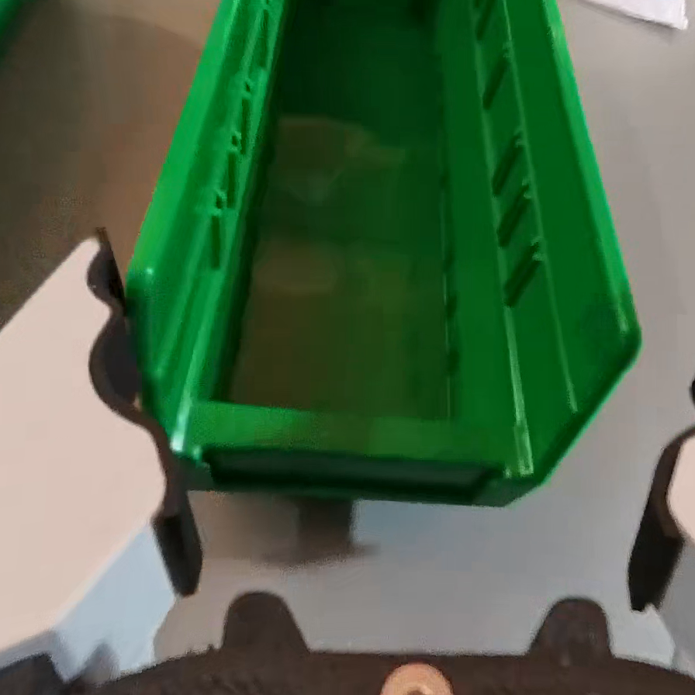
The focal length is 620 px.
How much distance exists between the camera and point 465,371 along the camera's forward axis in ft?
0.70

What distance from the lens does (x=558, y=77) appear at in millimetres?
174

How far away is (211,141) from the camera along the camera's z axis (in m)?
0.16

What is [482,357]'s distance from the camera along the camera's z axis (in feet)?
0.66

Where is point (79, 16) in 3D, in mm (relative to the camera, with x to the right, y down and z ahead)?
(-127, -161, 301)

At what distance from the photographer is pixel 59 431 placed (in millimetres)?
85

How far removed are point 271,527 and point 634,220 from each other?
216 millimetres

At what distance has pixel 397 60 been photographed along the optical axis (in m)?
0.31

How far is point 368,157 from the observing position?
0.909 ft

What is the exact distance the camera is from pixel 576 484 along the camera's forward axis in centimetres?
22.0

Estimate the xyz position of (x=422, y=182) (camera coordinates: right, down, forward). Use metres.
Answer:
(0.035, -0.076, 0.275)

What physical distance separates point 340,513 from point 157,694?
6.00 inches

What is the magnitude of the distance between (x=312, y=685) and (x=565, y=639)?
23 millimetres

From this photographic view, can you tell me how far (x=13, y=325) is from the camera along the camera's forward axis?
0.341ft

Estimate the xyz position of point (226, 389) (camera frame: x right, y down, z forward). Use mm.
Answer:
(-37, 12, 213)
